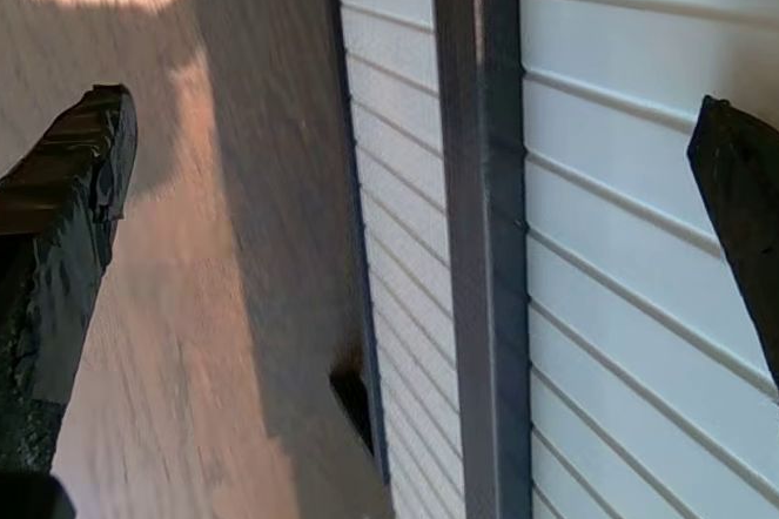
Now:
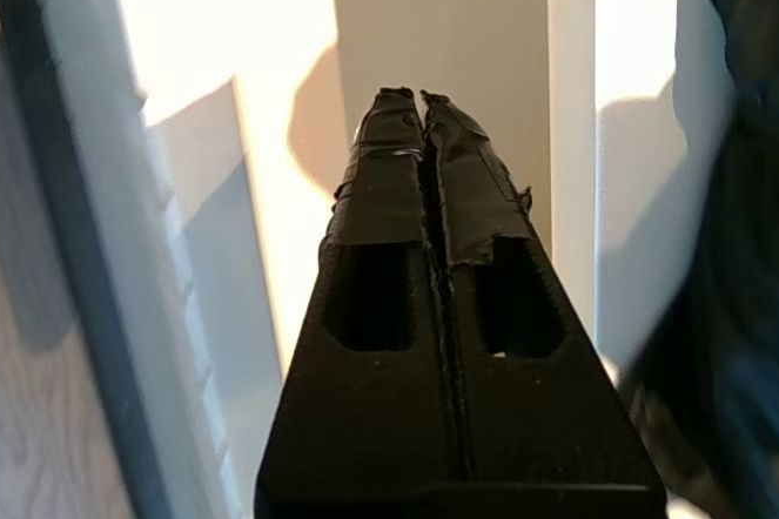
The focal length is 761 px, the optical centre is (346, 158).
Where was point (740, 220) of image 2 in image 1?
out of view
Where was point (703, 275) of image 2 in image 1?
out of view
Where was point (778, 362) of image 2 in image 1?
out of view
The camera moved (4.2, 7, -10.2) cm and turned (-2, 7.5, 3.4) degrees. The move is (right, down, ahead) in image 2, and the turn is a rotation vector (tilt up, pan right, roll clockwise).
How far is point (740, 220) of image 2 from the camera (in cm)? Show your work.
In image 1: out of view, so can't triangulate
Depth by eye ~ 21.2 cm
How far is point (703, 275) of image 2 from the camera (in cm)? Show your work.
In image 1: out of view, so can't triangulate
Depth by eye ~ 22.8 cm
